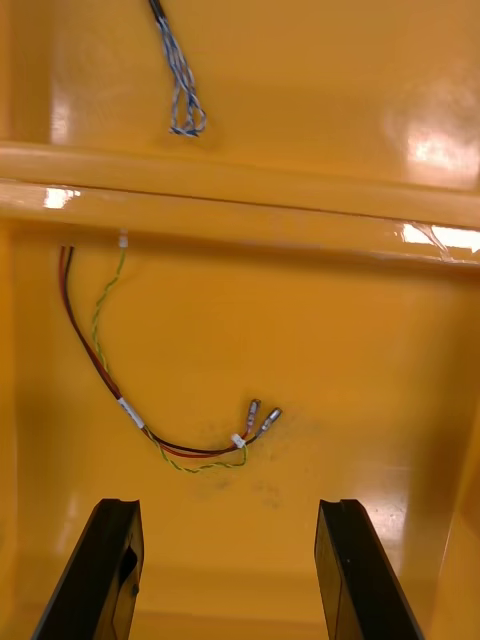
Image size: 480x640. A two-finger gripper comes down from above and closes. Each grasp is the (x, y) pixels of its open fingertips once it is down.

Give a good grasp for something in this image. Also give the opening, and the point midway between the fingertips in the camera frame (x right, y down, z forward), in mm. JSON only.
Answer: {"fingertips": [[173, 105], [214, 147]], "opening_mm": 31, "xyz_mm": [-20, -106, 216]}

